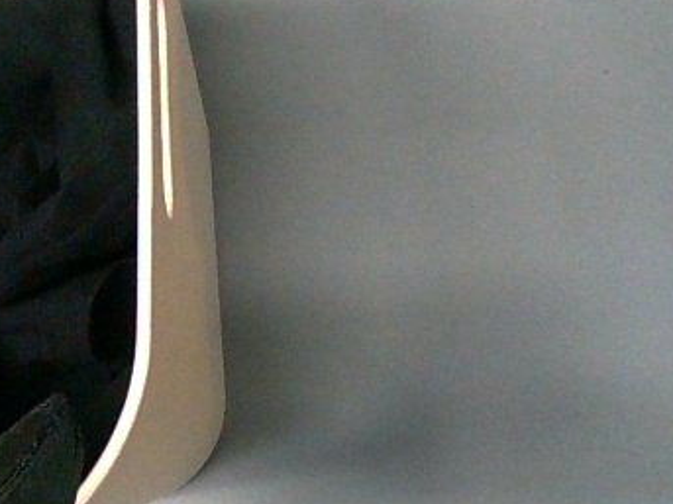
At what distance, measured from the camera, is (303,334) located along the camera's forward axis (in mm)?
399

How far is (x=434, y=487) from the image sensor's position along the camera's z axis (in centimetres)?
38.5

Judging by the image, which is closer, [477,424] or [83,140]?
[83,140]

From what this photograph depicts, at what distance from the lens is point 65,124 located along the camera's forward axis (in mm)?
267

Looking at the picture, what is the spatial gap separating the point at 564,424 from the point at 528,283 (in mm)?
74

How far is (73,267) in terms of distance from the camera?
0.280m

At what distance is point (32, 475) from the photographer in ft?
0.277

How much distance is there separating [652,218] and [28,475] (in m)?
0.402

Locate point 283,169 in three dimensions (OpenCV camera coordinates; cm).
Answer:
(-2.9, -4.5, 42.2)

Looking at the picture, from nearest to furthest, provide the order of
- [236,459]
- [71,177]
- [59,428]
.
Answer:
1. [59,428]
2. [71,177]
3. [236,459]

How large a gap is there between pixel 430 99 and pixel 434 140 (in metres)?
0.025

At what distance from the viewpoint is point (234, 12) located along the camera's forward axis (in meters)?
0.445

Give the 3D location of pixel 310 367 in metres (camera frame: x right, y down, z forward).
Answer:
(-0.013, 0.058, 0.395)

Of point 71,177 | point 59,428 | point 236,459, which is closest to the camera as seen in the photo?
point 59,428

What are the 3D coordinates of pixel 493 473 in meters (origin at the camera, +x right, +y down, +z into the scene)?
(0.077, 0.109, 0.388)

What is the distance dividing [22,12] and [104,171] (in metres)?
0.104

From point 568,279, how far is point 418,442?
0.117 metres

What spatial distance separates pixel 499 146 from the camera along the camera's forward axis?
43.5 centimetres

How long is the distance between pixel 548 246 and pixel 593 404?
0.278 feet

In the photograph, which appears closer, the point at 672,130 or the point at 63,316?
the point at 63,316

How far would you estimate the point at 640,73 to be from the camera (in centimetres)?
45.0

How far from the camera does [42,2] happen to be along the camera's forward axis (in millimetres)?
311
